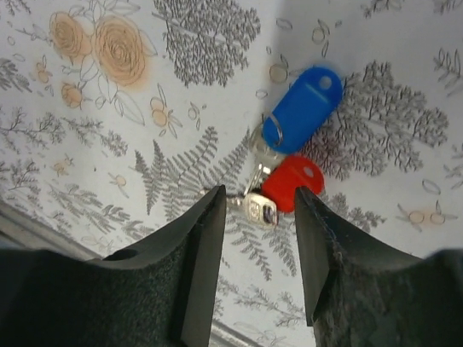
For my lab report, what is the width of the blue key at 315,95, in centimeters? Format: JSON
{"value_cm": 2.1}
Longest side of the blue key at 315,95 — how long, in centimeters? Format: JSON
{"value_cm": 4.7}
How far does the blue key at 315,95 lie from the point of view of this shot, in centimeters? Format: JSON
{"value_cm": 15.2}
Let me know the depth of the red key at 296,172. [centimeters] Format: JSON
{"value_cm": 16.5}
